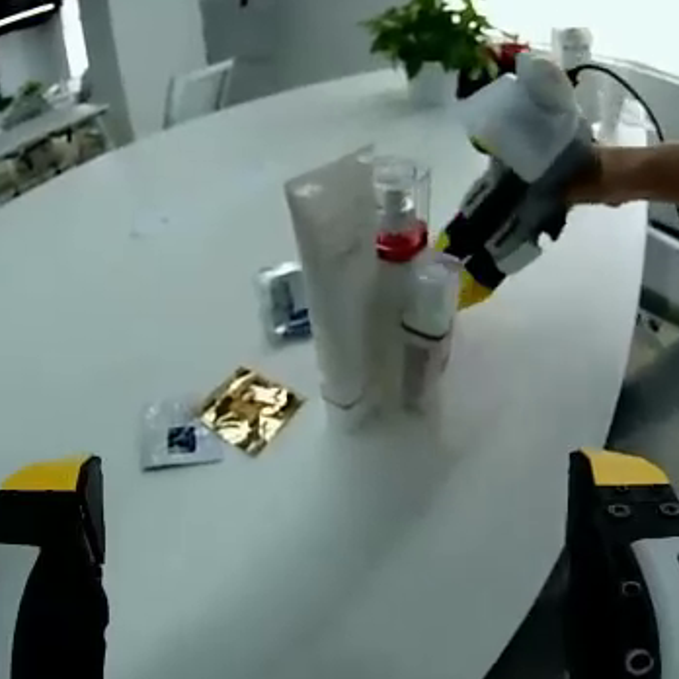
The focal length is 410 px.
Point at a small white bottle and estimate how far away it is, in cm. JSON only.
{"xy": [428, 315], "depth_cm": 22.6}
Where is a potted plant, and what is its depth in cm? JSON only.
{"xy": [432, 36], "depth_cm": 88.8}
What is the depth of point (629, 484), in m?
0.074
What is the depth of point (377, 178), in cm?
21.7
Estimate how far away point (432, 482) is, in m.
0.237
